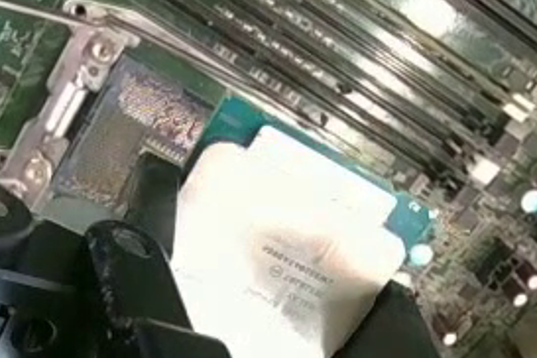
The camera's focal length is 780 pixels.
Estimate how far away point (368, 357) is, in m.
0.143
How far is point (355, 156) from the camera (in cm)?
26.5
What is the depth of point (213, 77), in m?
0.250
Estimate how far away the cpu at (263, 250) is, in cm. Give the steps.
True span: about 4.3 cm
Opposite edges: (179, 189), (361, 322)
Apparent span = sqrt((361 - 179)^2 + (322 - 189)^2) = 225 px
Depth = focal length * true span / apparent span = 780 * 4.3 / 225 = 14.9 cm
